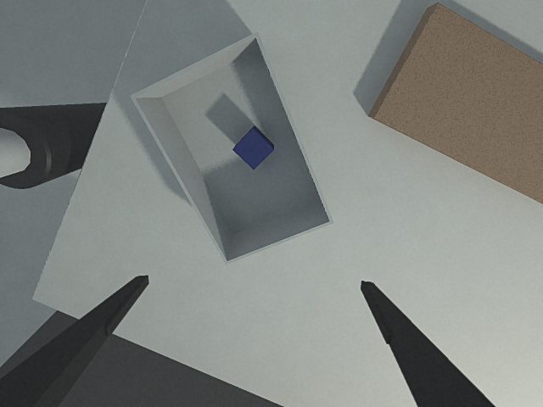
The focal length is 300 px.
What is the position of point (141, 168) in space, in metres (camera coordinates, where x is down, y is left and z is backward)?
(-0.042, 0.155, -0.352)

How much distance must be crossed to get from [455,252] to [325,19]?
32.6 centimetres

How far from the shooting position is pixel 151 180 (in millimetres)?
357

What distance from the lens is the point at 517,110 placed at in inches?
12.07

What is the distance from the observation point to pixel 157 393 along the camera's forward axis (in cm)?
57.0

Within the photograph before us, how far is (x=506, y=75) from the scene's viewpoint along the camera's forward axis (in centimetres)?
29.5

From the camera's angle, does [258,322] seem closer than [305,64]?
No

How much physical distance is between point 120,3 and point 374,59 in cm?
98.5

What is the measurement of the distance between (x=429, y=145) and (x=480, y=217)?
0.134 m

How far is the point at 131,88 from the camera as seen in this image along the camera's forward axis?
1.054 ft

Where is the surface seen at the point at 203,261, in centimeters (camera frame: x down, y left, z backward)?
(7.8, 9.2, -39.6)

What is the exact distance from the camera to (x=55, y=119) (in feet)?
1.157

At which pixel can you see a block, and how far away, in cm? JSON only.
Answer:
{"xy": [254, 147], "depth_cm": 30.9}

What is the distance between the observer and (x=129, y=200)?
366 millimetres

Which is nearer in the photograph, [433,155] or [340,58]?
[340,58]

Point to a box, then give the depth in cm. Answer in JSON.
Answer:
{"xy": [469, 100], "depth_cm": 30.3}

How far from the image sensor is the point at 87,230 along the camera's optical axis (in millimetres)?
380

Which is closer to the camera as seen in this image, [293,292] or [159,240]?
[159,240]

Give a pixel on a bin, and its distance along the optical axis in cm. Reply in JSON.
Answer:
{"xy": [207, 162], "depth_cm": 34.6}

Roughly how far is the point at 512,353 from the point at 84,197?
648 mm
